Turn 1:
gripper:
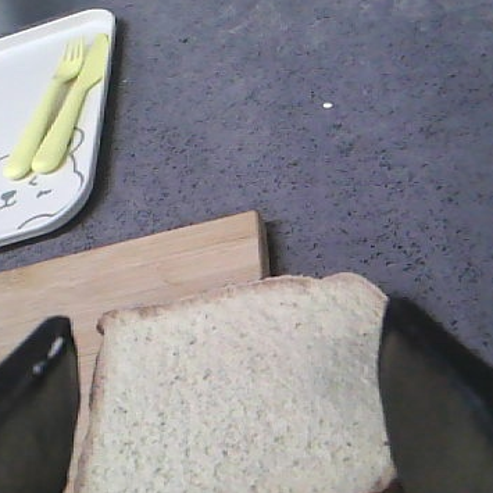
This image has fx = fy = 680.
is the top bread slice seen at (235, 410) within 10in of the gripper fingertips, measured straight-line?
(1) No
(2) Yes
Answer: 2
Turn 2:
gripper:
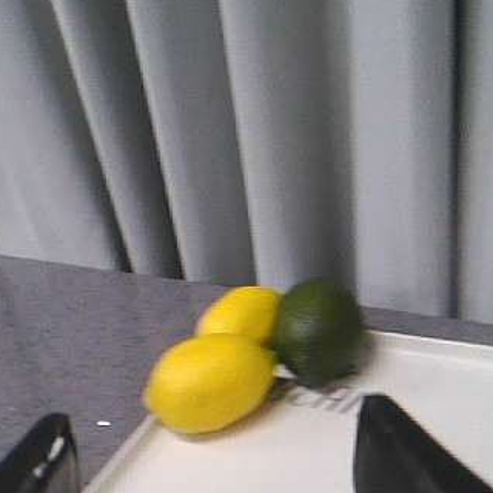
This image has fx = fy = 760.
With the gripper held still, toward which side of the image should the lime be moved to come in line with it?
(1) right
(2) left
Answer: 2
